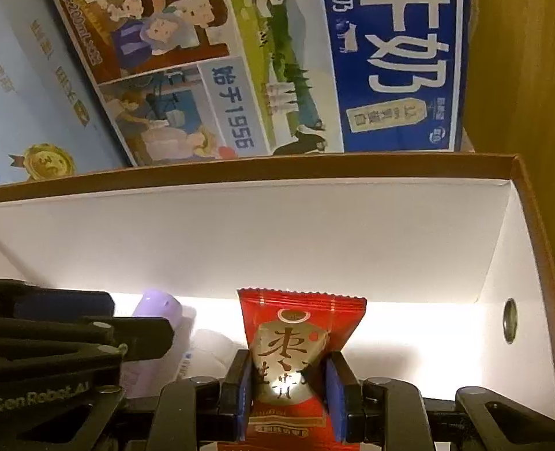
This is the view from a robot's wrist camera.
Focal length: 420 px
Prompt: What's the depth of the surface at column 218, row 8 in this frame (cm)?
Response: about 25.6cm

Prompt: How far is the surface at column 316, row 134 from me, looking through this camera (cm)?
Response: about 32.7cm

Prompt: In this picture, how far from the camera is the surface at column 479, row 284 (cm)?
Response: about 22.1cm

Prompt: Farther one, the surface at column 529, row 293 or the surface at column 401, row 175?
Response: the surface at column 401, row 175

Prompt: How far is the surface at column 548, row 356 from where the picture was taken (cm)?
Response: about 11.7cm

Prompt: In three-dimensional space, how far apart are the surface at column 316, row 134 and the surface at column 401, row 175 (cm)?
Response: about 16.1cm

Prompt: Find the depth of the surface at column 83, row 448. Answer in cm.
Response: about 6.1cm

